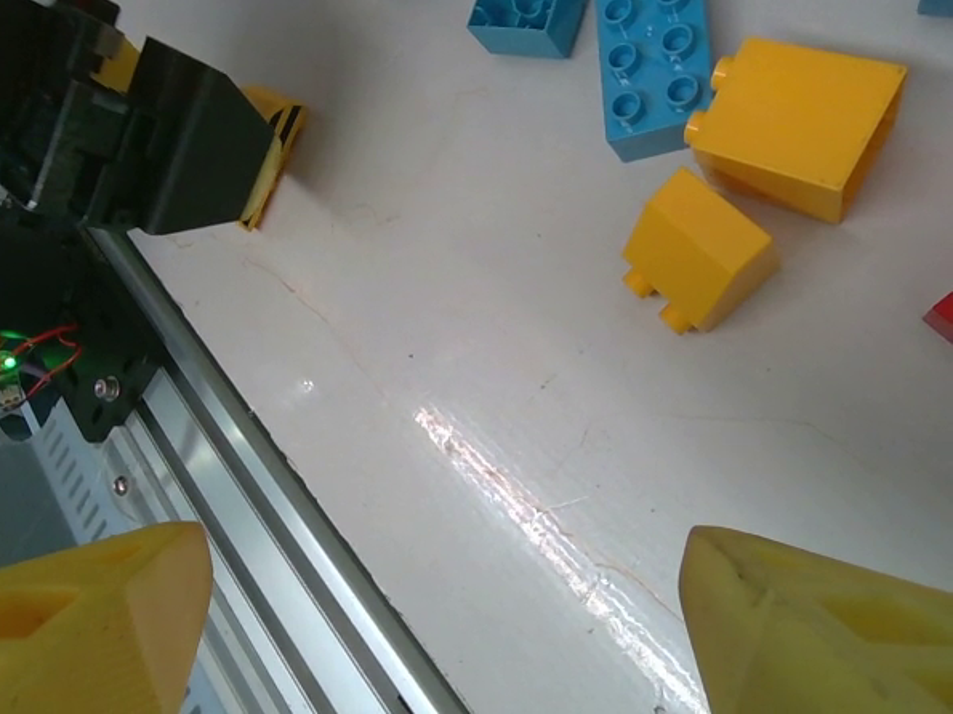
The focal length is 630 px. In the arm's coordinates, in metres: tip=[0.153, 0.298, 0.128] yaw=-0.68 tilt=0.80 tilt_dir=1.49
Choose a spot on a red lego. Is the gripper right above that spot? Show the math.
Red lego: at (940, 317)
Going straight down, the gripper lands at: (635, 494)
Offset right in the picture: about 0.077 m
Offset up in the picture: about 0.046 m
Picture right, in the arm's axes = (cos(yaw), sin(yaw)) = (cos(-0.68), sin(-0.68)) = (0.778, -0.629)
Picture up, in the arm's axes = (-sin(yaw), cos(yaw)) = (0.629, 0.778)
Move = offset right * picture right + offset up * picture up = 0.077 * (0.778, -0.629) + 0.046 * (0.629, 0.778) = (0.089, -0.013) m
Target = tip + move = (0.153, 0.298) + (0.089, -0.013) = (0.242, 0.285) m
Length of the move = sqrt(0.089^2 + (-0.013)^2) = 0.090 m
Lined up (within 0.02 m)? 0.090 >= 0.02, so no
